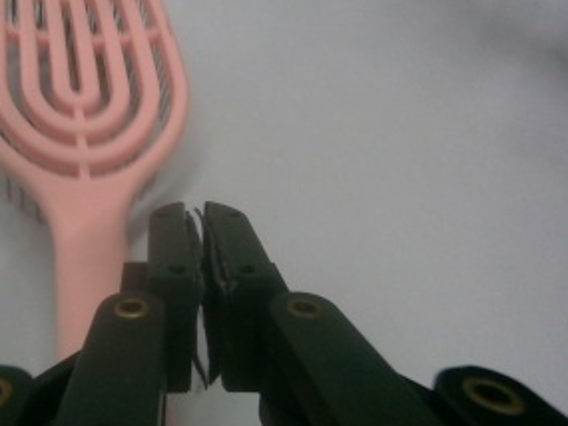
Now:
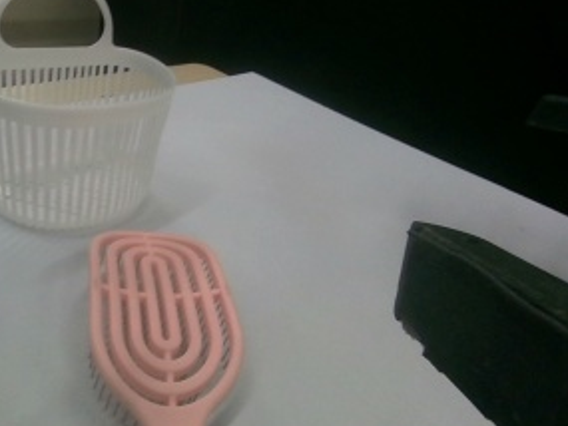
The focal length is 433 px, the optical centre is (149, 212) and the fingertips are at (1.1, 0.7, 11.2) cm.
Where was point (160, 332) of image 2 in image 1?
[68, 83]
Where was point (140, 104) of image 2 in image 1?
out of view
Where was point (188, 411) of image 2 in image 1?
[106, 182]
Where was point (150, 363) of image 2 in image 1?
[51, 122]
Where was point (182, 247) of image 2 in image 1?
out of view
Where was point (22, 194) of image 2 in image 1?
out of view
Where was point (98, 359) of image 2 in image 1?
out of view
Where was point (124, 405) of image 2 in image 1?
[12, 176]
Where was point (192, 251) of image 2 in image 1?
out of view
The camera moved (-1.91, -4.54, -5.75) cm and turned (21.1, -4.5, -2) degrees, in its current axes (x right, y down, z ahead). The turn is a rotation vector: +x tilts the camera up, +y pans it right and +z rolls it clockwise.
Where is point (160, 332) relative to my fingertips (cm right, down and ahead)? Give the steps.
Same point in image 1: (68, 83)
Lens distortion: small
Corrected for the turn = (68, 83) rotated by (-21.1, 4.5, 2) degrees = (107, 245)
Disparity in y = 245 - 332 = -87 px
Pixels from centre = 245 - 212 = 33 px
Depth = (focal length * move down - pixels from centre * move ahead) / disparity = (433 * (-4.54) - 33 * (-5.75)) / (-87) = (-1965.82 - (-189.75)) / (-87) = -1776.07 / (-87) = 20.4 cm
Right of the camera = (x - centre x) * depth / focal length = (160 - 149) * 20.4 / 433 = 0.5 cm
Down from the camera = (y - centre y) * depth / focal length = (332 - 212) * 20.4 / 433 = 5.7 cm
Offset = (right, down, depth) - fingertips = (0.5, 5.7, 20.4) - (1.1, 0.7, 11.2) = (-0.6, 5.0, 9.2) cm
Between the fingers? no
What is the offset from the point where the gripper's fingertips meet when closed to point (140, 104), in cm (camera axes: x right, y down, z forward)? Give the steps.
Same point in image 1: out of view, so can't triangulate
Depth ≈ 25.3 cm
Right of the camera = (x - centre x) * depth / focal length = (140 - 149) * 25.3 / 433 = -0.5 cm
Down from the camera = (y - centre y) * depth / focal length = (104 - 212) * 25.3 / 433 = -6.3 cm
Offset = (right, down, depth) - fingertips = (-0.5, -6.3, 25.3) - (1.1, 0.7, 11.2) = (-1.6, -7.0, 14.1) cm
Between the fingers? no
